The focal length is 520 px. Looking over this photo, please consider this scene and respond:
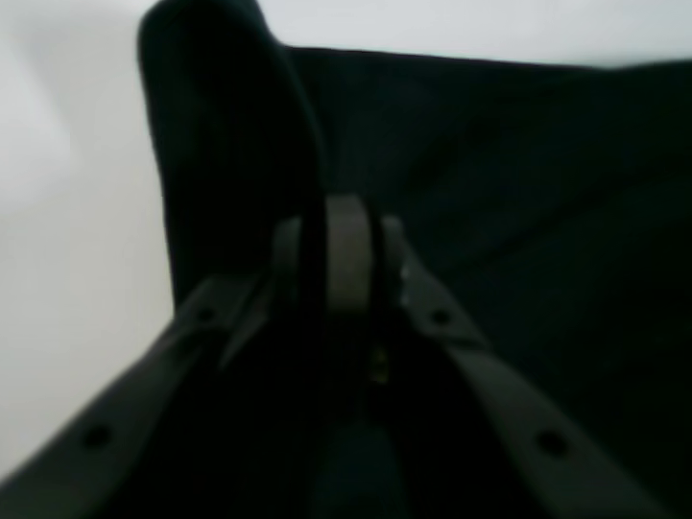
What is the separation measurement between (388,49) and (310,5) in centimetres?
2.8

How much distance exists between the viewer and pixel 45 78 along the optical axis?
0.163m

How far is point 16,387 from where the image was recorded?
146 mm

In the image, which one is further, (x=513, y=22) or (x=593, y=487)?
(x=513, y=22)

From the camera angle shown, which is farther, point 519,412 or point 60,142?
point 60,142

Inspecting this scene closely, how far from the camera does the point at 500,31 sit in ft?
0.495

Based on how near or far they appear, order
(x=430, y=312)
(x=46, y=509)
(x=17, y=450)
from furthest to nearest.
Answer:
(x=17, y=450), (x=430, y=312), (x=46, y=509)

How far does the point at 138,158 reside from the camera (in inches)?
6.11

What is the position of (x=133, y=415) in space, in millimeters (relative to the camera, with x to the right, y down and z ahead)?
(-27, 20, 65)

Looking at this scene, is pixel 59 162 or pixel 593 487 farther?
pixel 59 162

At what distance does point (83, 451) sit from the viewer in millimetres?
59

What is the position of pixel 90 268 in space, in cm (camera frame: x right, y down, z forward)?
(-7.5, 0.3, 15.0)

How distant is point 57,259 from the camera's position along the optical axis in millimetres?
152

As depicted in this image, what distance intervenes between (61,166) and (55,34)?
46 mm

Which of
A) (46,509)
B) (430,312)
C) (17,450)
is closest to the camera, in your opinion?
(46,509)

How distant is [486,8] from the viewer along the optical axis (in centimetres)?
15.2

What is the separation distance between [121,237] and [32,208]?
0.103 ft

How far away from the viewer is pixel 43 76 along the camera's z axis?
6.43 inches

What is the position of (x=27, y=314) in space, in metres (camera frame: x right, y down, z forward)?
(-0.094, 0.016, 0.150)

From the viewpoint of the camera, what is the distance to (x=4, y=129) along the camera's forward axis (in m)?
0.161

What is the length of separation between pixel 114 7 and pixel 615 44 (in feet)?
0.494

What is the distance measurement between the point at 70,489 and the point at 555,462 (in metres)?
0.054

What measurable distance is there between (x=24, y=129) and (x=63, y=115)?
0.014 m
